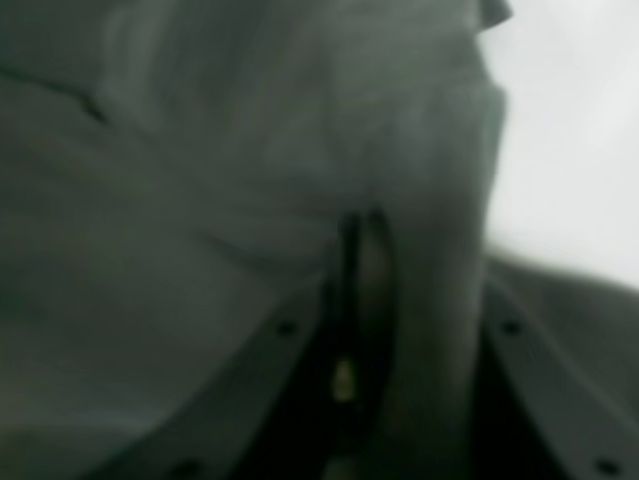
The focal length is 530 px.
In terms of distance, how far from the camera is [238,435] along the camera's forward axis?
6.2 centimetres

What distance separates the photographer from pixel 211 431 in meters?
0.06

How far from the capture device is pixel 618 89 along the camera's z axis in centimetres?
18.4

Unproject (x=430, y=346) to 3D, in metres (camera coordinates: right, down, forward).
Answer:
(0.020, 0.019, 0.091)

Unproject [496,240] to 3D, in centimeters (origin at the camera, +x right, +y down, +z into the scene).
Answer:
(6.5, 0.0, 19.0)

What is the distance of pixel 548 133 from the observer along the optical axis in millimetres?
191

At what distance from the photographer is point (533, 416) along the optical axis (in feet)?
0.20

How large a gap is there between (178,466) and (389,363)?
4.6 centimetres

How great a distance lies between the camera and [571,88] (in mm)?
191

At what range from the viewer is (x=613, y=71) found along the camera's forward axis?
186mm

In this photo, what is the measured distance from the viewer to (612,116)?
7.22 inches

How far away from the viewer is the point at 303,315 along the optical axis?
3.48 inches

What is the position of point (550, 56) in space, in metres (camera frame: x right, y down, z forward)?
(0.088, -0.069, 0.196)
